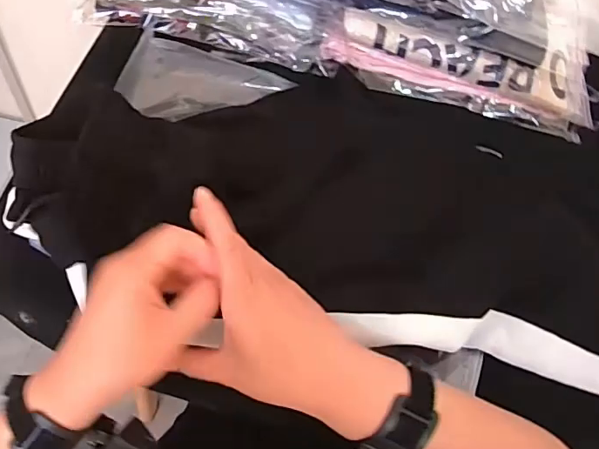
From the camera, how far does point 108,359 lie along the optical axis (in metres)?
0.297

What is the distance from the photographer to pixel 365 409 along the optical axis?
32.7 centimetres

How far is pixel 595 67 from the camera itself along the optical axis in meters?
0.664

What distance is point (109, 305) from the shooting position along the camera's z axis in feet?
0.990

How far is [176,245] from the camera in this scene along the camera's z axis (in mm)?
324

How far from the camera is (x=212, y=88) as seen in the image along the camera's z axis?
0.546 metres

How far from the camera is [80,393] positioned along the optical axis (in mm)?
288

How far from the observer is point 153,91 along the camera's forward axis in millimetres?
526

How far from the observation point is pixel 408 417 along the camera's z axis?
0.318 m
